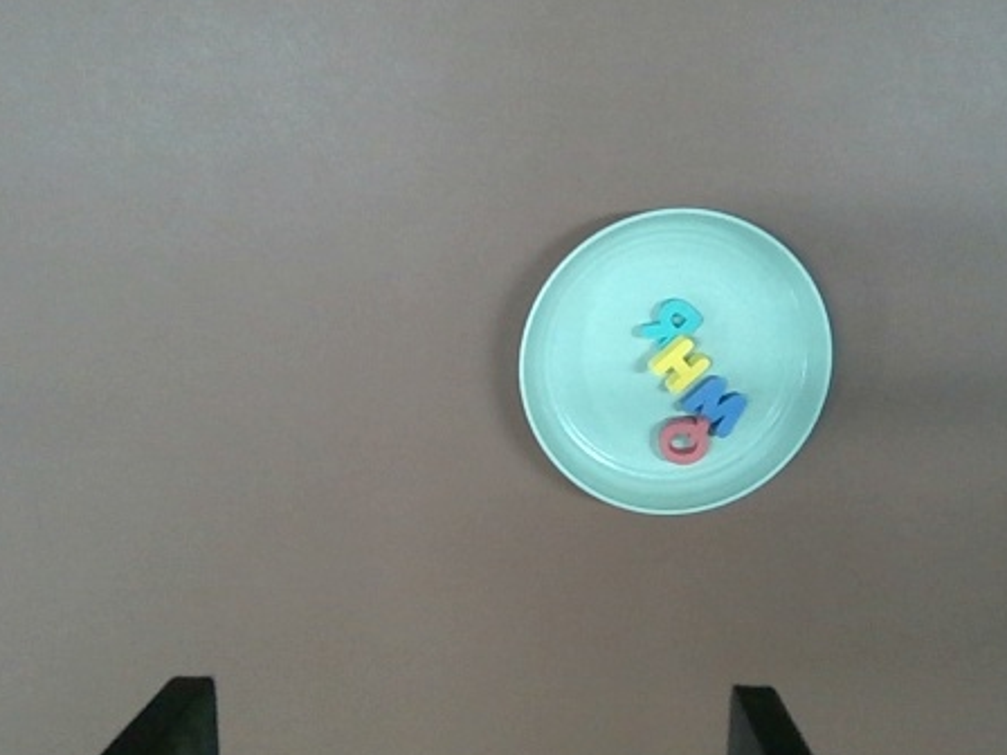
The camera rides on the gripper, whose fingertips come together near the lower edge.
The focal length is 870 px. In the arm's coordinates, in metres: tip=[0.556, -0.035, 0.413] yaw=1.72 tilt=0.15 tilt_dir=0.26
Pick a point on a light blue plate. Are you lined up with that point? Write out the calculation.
Light blue plate: pixel (596, 405)
Spot straight below the gripper: (503, 342)
Error right in the image ≈ 0.061 m
Error up in the image ≈ -0.044 m
Image right, in the arm's axes = (cos(yaw), sin(yaw)) = (cos(1.72), sin(1.72)) = (-0.149, 0.989)
Image up, in the arm's axes = (-sin(yaw), cos(yaw)) = (-0.989, -0.149)
Move = error right × image right + error up × image up = 0.061 × (-0.149, 0.989) + (-0.044) × (-0.989, -0.149) = (0.034, 0.067) m
Target = tip + move = (0.556, -0.035) + (0.034, 0.067) = (0.590, 0.032) m
Length of the move = √(0.034² + 0.067²) = 0.075 m
Lined up (within 0.02 m)? 0.075 ≥ 0.02, so no
